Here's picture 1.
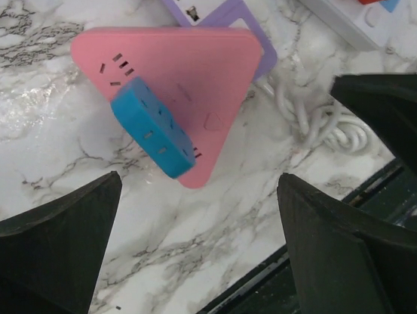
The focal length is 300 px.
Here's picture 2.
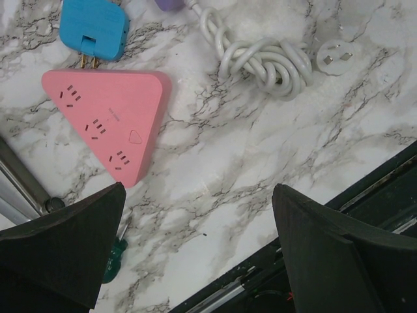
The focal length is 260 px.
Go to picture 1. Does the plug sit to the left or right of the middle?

left

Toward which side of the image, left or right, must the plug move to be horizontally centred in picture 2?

left

